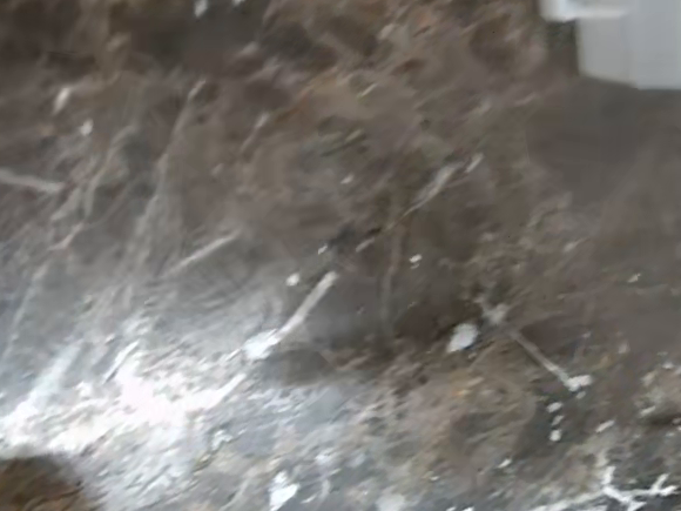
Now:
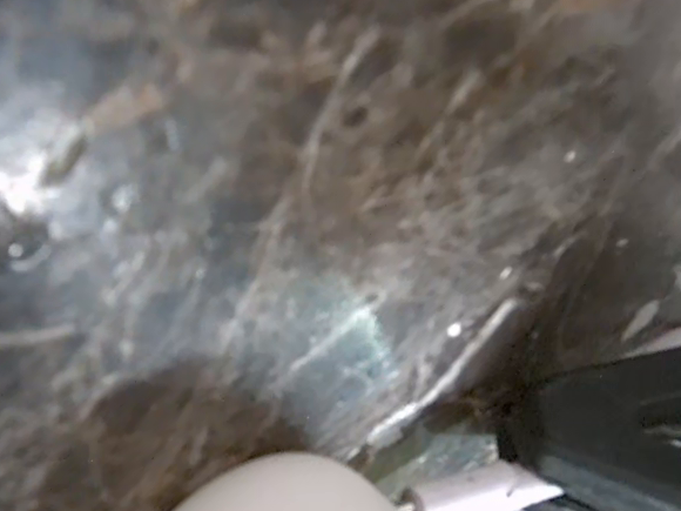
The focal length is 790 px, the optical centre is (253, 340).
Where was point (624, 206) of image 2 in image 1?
[406, 228]
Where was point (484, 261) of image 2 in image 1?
[303, 234]
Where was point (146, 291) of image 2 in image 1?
[97, 181]
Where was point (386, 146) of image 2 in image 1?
[221, 139]
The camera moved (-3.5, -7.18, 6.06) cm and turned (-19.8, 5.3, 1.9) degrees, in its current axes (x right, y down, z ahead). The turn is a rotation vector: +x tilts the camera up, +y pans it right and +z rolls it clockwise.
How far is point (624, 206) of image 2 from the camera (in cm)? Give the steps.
Same point in image 1: (406, 228)
Lens distortion: small, but non-square pixels can throw off triangulation
Estimated depth ≈ 11.3 cm
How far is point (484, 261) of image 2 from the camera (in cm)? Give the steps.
Same point in image 1: (303, 234)
Lens distortion: small, but non-square pixels can throw off triangulation
Estimated depth ≈ 9.9 cm
